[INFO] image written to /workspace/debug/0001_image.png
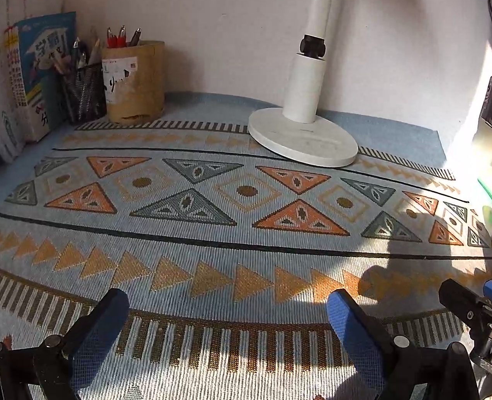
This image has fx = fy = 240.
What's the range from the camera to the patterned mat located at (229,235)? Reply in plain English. Measured from the camera, the patterned mat located at (229,235) is 0.174 m away.
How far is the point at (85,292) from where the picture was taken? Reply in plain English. The camera depth at the point at (85,292) is 0.119 m.
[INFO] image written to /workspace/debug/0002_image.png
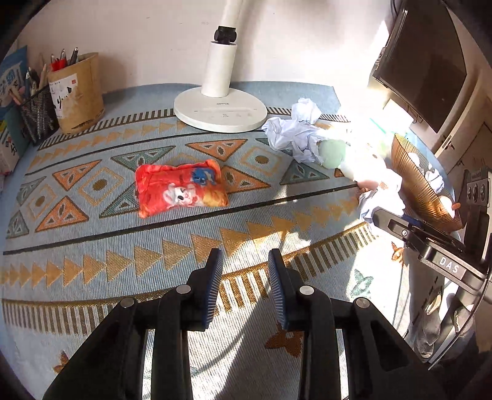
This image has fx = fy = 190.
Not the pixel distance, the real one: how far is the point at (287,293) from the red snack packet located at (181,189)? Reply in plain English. The Euclidean distance from the point at (287,293) to the red snack packet located at (181,189) measures 0.120 m.
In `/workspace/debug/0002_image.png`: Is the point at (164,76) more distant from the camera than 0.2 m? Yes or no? Yes
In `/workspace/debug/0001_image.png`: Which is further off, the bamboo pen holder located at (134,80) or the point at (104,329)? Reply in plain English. Between the bamboo pen holder located at (134,80) and the point at (104,329), the object deeper in the scene is the bamboo pen holder located at (134,80).
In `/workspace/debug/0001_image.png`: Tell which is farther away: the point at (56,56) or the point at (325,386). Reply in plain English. Of the point at (56,56) and the point at (325,386), the one farther from the camera is the point at (56,56).
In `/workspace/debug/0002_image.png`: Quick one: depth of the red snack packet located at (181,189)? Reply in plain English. The red snack packet located at (181,189) appears at a camera distance of 0.156 m.
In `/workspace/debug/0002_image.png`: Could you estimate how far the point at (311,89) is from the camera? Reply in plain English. The range from the camera to the point at (311,89) is 0.389 m.
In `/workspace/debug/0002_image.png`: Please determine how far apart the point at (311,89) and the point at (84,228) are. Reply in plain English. A straight line from the point at (311,89) to the point at (84,228) would be 0.518 m long.
